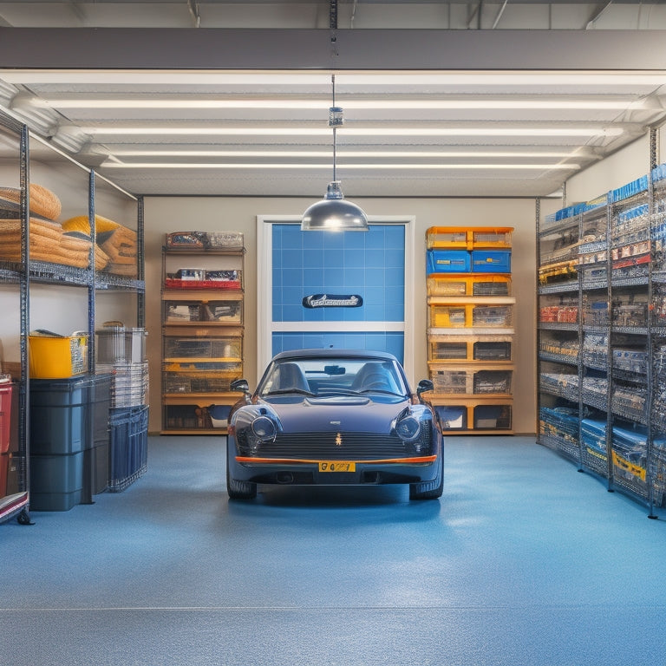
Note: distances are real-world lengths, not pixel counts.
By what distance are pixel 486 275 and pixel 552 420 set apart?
2080 millimetres

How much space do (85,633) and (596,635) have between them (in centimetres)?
225

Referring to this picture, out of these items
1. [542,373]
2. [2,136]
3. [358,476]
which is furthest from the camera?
[542,373]

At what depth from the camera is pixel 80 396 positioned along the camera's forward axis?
5.56 metres

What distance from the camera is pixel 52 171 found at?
7.57 m

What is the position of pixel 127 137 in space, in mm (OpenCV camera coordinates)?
(-1998, -1905, 6898)

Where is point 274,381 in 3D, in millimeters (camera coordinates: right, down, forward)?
(-510, 427, 6172)

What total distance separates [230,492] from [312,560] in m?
1.65

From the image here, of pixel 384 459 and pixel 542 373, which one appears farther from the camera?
pixel 542 373

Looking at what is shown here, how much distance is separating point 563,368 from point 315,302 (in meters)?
3.24

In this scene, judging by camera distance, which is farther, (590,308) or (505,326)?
(505,326)

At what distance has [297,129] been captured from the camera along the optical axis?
21.4 feet

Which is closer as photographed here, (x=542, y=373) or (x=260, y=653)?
(x=260, y=653)

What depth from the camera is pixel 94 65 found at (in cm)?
443

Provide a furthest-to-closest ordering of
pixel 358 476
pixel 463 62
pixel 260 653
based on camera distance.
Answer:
pixel 358 476
pixel 463 62
pixel 260 653

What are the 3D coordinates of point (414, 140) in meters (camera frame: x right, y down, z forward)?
(0.79, -1.88, 6.91)

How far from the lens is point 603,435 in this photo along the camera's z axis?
6.43 metres

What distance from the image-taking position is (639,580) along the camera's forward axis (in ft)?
12.6

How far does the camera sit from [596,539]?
15.2 feet

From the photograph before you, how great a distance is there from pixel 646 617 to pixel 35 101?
566cm

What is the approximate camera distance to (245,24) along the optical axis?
519cm

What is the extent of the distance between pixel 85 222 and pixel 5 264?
1.61 m

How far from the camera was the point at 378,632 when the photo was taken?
3.12m
